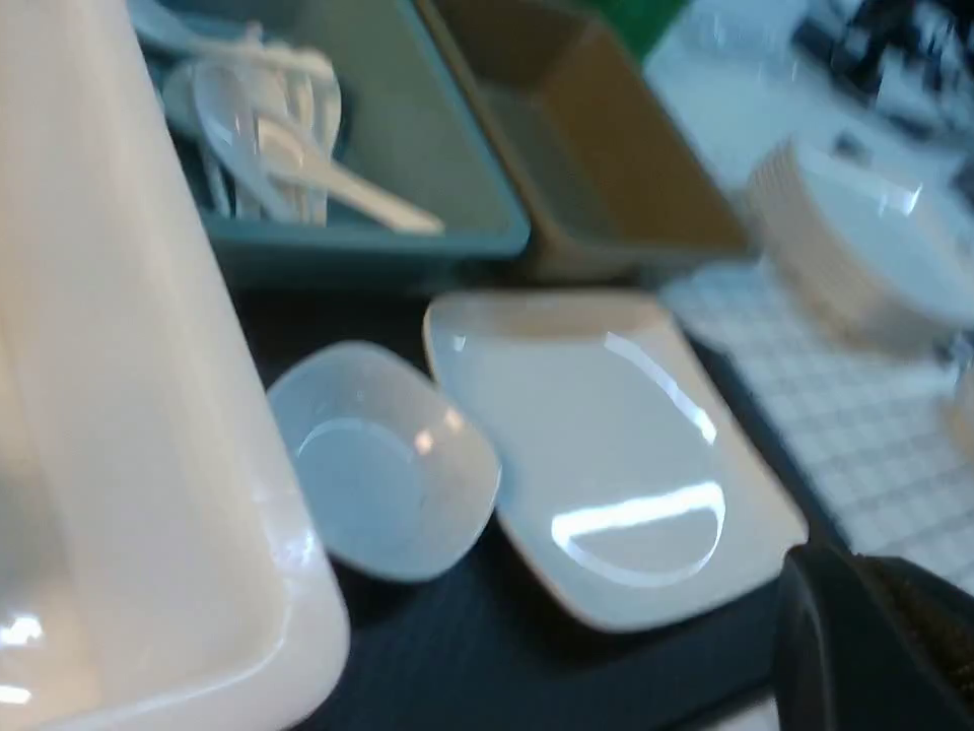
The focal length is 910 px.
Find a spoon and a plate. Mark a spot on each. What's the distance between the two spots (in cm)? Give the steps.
Spoon: at (223, 110), depth ≈ 54.0 cm
Plate: at (652, 521), depth ≈ 56.8 cm
Gap in the image plane ≈ 35.6 cm
Depth gap = 56.8 - 54.0 = 2.8 cm
Distance = √(gap in the image plane² + depth gap²) = √(35.6² + 2.8²) = 35.7 cm
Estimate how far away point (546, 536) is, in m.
0.513
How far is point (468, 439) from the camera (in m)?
0.508
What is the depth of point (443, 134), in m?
0.601
